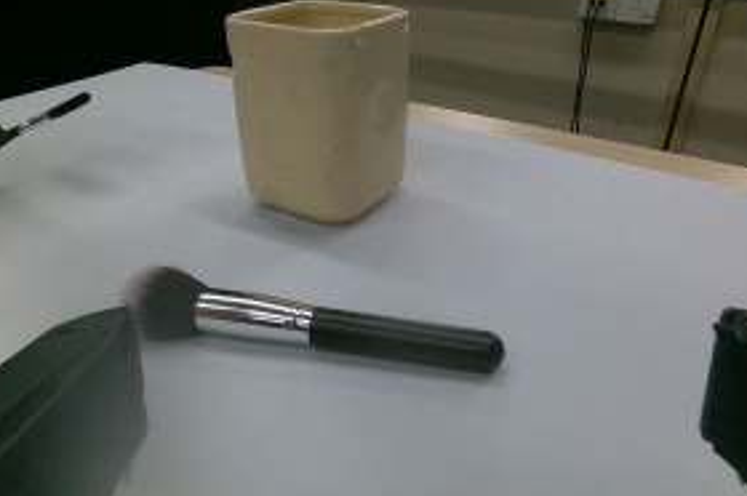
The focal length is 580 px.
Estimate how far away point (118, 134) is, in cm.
47.6
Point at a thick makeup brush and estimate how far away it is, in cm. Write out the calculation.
Location: (180, 308)
Edges: (125, 300), (497, 337)
Span in the image = √((497 - 125)² + (337 - 300)²) = 374 px
Physical span ≈ 16.4 cm
Depth = focal length × physical span / span in the image = 580 × 16.4 / 374 = 25.4 cm
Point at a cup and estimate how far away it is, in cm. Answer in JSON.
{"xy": [318, 49], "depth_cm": 28.2}
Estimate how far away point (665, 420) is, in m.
0.22
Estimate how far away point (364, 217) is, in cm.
35.3
